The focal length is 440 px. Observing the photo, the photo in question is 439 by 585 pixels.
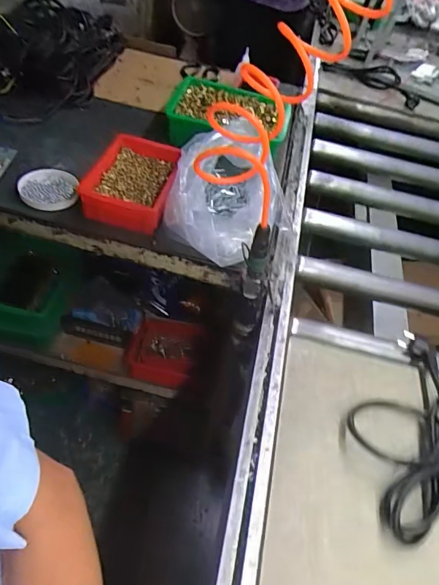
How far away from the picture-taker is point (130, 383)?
3.325 ft

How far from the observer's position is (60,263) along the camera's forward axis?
1081 mm

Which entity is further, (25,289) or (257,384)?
(25,289)

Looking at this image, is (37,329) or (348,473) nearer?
(348,473)

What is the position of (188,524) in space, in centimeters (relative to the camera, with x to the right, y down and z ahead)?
(-8.4, 63.1, 119.8)

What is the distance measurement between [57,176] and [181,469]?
34.98 inches

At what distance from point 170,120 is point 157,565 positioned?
3.600 feet

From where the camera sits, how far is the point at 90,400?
1351 millimetres

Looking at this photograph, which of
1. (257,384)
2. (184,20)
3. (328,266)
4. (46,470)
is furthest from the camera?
(184,20)

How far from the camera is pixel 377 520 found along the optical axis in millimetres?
501

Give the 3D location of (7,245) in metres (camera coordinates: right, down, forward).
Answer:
(-0.514, -0.114, 1.070)

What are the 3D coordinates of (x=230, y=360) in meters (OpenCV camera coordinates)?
(0.026, 0.158, 1.020)

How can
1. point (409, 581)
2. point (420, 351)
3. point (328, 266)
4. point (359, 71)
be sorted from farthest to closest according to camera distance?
point (359, 71)
point (328, 266)
point (420, 351)
point (409, 581)

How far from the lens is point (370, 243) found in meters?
0.919

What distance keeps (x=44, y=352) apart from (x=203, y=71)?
0.808 meters

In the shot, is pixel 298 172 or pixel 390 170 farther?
pixel 390 170

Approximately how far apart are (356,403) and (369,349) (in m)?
0.131

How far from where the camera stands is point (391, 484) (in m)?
0.519

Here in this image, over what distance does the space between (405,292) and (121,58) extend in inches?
35.19

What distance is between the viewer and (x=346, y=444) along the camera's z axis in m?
0.556

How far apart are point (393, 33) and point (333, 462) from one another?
158.0 centimetres

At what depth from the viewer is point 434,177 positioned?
1.106 meters

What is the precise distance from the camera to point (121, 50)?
1.128 m
